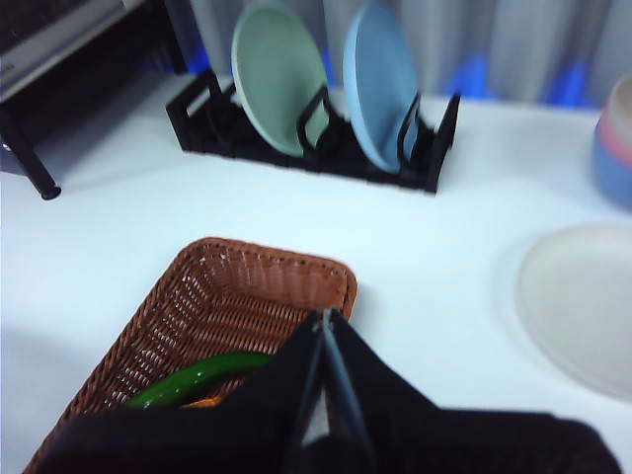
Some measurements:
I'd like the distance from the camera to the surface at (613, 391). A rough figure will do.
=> About 38 centimeters.
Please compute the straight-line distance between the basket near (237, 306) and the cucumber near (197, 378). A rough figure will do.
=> About 10 centimeters.
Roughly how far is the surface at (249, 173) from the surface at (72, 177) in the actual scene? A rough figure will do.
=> About 27 centimeters.
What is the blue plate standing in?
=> A black rack
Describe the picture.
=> A dark gripper reaches over a brown woven basket holding a long green item on a white table, with a green plate and a blue plate standing in a black rack behind it and a pale round plate to the right.
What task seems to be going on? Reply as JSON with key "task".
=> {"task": "reaching toward a basket, perhaps to pick up or place an item"}
